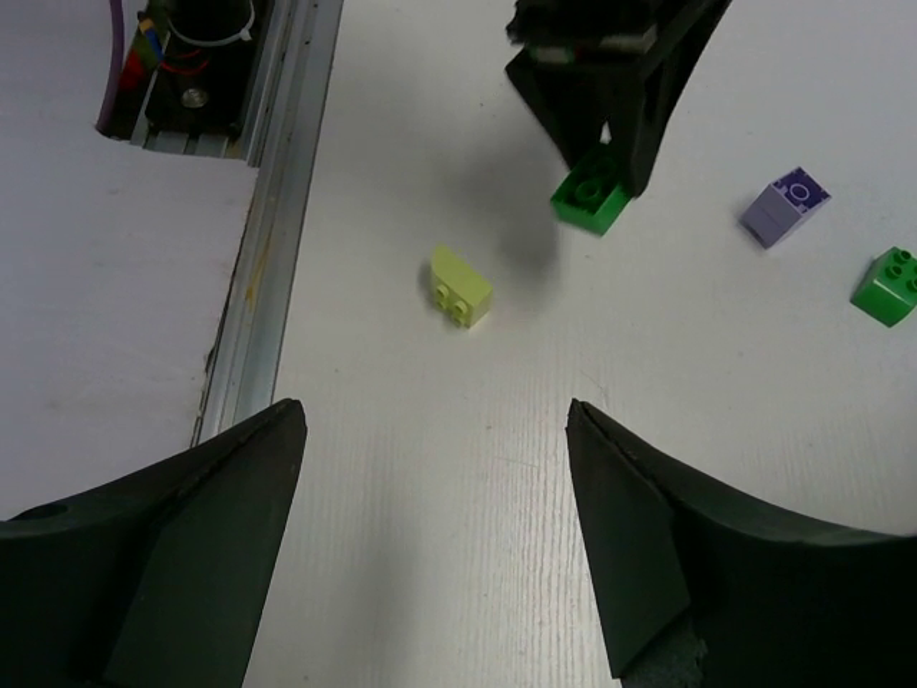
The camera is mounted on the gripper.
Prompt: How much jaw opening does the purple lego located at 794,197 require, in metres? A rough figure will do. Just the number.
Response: 0.03

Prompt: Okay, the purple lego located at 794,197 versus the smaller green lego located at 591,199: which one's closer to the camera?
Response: smaller green lego

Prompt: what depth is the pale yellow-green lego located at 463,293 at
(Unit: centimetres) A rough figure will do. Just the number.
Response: 35

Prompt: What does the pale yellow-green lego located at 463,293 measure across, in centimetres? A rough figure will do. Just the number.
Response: 4

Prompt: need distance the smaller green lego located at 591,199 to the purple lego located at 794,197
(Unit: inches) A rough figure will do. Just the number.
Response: 7

